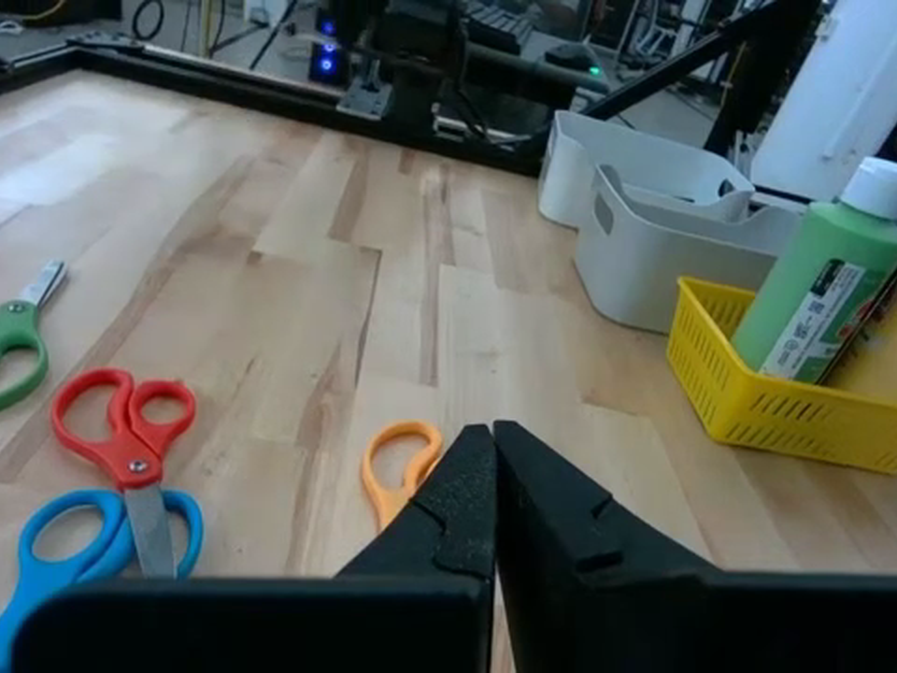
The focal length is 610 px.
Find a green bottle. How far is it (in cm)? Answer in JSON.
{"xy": [840, 260], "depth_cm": 29.1}
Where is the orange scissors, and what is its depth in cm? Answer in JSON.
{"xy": [385, 498], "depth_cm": 25.2}
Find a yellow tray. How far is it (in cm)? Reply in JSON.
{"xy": [785, 417], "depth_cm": 33.1}
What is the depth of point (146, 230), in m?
0.402
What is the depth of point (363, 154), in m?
0.646
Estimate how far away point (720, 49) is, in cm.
64.2
